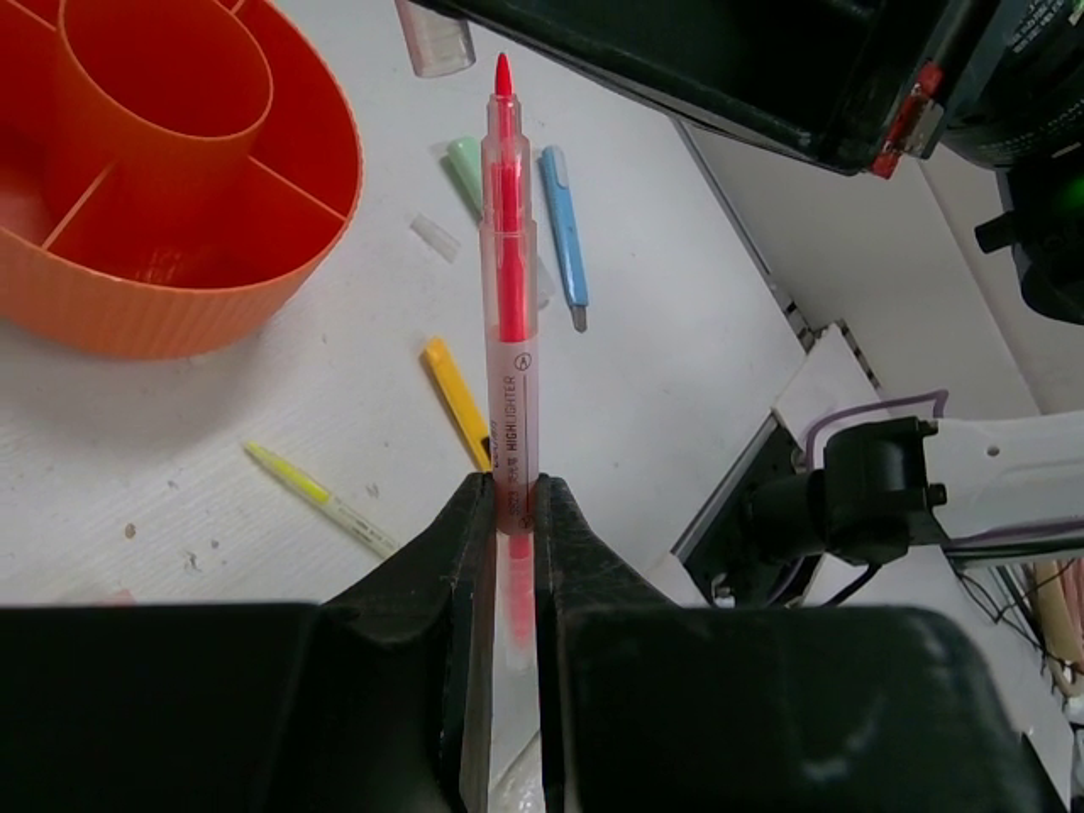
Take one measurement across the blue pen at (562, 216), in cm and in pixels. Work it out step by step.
Actual span ~ 14.3 cm
Endpoints: (550, 146), (582, 331)
Apparent span = sqrt((582 - 550)**2 + (331 - 146)**2) = 188 px
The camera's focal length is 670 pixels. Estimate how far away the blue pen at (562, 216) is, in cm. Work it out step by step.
Distance = focal length * actual span / apparent span = 670 * 14.3 / 188 = 51.0 cm
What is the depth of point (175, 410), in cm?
29.4
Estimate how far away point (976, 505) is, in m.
0.388
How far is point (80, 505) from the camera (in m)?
0.262
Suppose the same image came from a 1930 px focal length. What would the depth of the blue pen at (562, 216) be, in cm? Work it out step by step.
Distance = focal length * actual span / apparent span = 1930 * 14.3 / 188 = 146.8 cm
